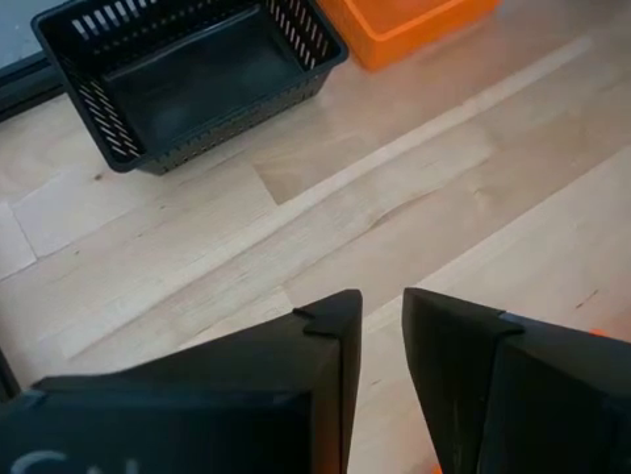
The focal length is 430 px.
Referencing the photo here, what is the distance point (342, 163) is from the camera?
1.069 ft

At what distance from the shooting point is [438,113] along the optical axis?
0.34 m

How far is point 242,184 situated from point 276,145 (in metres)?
0.04

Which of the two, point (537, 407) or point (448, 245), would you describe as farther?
point (448, 245)

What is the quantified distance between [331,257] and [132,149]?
0.15m

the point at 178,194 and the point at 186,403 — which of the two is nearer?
the point at 186,403

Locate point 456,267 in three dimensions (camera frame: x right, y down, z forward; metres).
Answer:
(0.105, 0.023, 0.309)

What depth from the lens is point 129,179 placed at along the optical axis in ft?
1.02

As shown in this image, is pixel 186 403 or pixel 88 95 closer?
pixel 186 403

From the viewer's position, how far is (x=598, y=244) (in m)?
0.32

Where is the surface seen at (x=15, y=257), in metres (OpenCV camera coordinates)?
(-0.198, 0.013, 0.290)

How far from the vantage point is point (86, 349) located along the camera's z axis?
277mm

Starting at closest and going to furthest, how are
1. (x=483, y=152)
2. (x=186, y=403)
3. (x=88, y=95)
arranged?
(x=186, y=403)
(x=88, y=95)
(x=483, y=152)

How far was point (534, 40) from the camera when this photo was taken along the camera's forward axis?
372 millimetres

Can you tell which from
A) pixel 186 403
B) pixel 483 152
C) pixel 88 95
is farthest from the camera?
pixel 483 152

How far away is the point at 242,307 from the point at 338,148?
0.14 metres

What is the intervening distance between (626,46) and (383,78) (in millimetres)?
243

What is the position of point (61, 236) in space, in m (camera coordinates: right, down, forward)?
(-0.171, 0.000, 0.296)

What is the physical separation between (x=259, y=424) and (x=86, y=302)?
29.1cm

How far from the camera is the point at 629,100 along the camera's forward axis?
36.2 centimetres

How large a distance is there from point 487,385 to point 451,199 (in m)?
0.28

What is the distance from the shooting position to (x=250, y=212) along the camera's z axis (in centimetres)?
31.0

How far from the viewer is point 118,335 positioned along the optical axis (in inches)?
11.08
